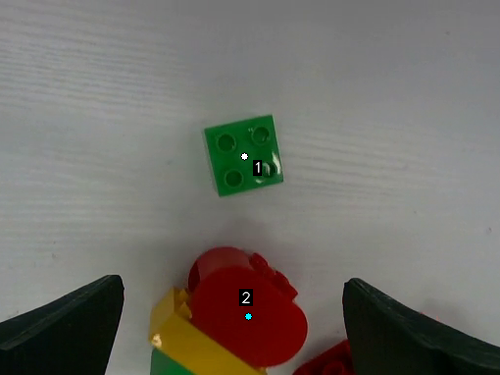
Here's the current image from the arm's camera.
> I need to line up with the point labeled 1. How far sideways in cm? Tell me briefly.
0.5 centimeters to the right, more or less.
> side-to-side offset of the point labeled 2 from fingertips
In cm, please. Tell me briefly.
For the point labeled 2: 0.7 centimeters to the right.
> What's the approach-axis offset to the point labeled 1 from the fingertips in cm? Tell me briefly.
Still 5.4 centimeters.
